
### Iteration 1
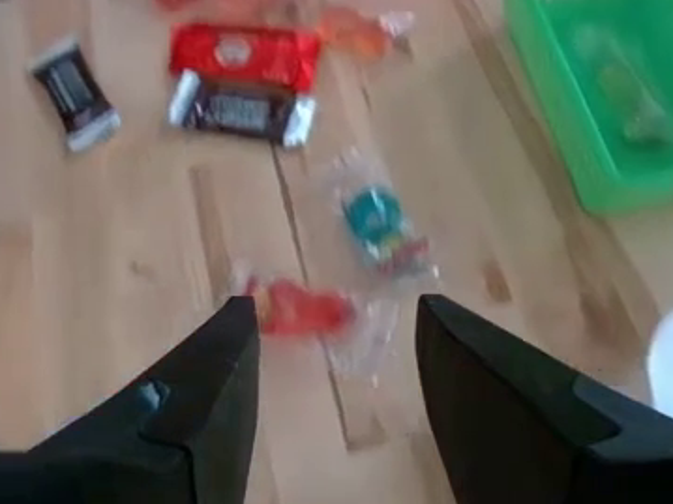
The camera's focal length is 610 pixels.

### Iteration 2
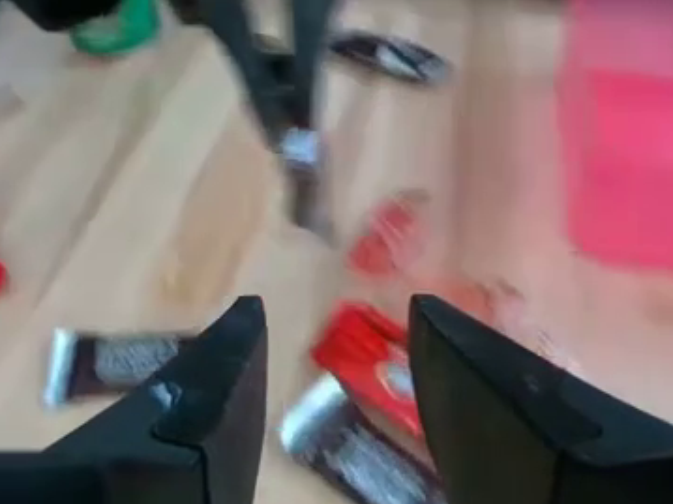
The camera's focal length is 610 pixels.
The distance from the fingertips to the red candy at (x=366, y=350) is 0.141 m.

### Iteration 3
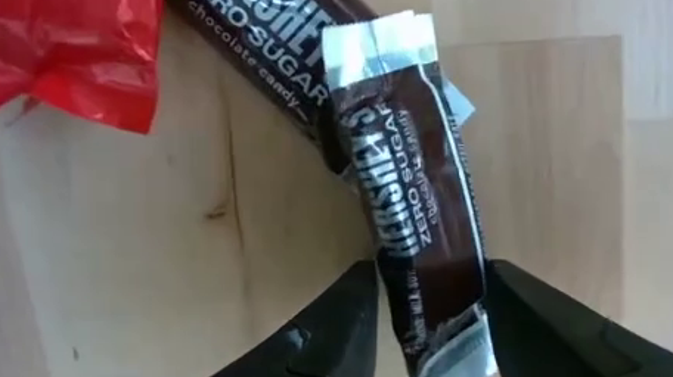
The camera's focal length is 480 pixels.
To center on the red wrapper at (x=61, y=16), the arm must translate left.
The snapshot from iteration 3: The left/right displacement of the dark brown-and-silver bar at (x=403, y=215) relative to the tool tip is 0.009 m to the left.
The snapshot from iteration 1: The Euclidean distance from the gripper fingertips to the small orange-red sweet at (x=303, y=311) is 0.167 m.
